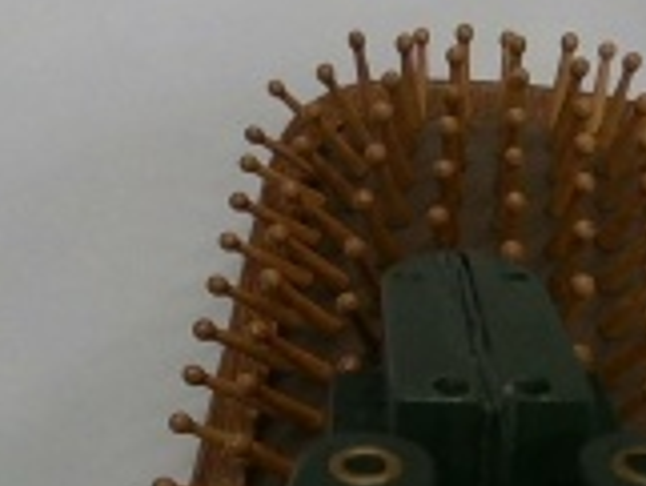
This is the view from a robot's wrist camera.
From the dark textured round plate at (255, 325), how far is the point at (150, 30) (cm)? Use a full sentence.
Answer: I don't see the dark textured round plate anywhere in the frame.
Can you tell if the point at (18, 186) is closer to the camera than the point at (142, 2)? Yes or no?
Answer: Yes.
So how far away from us is the point at (158, 166) in this picture (cm)? Tell me briefly.
Answer: Estimated at 18 cm.
